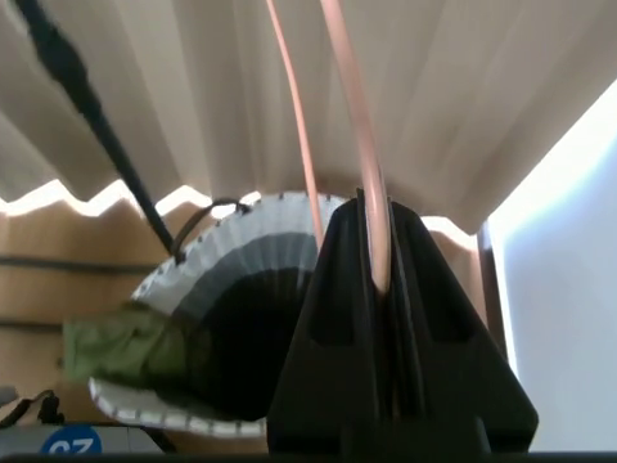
What's the depth of the point at <169, 275> in this frame? A rough figure will do.
68 cm
Tell me how far into the scene the point at <543, 318> sits, measured from the camera. A rough figure will do.
86 cm
Tell me if the point at <501, 184> is beyond 50 cm from the camera.
yes
Need the closer of the point at <80, 148> and the point at <468, 76> to the camera.
the point at <468, 76>
